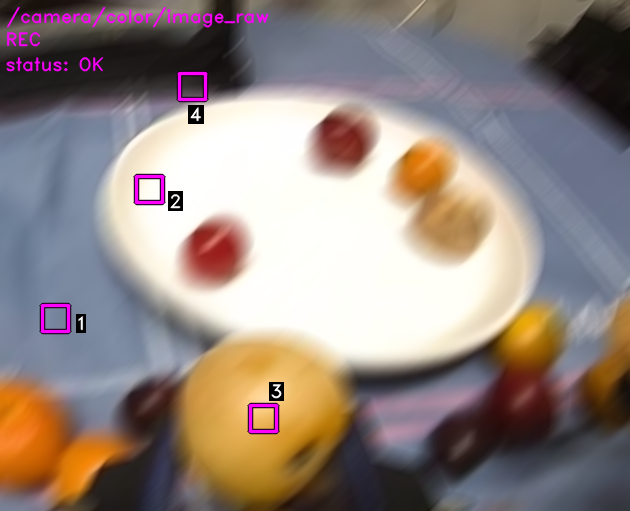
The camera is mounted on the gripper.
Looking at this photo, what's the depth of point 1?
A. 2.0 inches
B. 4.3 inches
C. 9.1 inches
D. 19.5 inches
C. 9.1 inches
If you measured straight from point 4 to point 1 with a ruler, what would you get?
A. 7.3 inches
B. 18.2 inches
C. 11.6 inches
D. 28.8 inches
C. 11.6 inches
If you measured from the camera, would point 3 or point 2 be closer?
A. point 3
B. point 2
A. point 3
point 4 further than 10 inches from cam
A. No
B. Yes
B. Yes
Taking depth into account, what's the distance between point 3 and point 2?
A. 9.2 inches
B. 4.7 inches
A. 9.2 inches
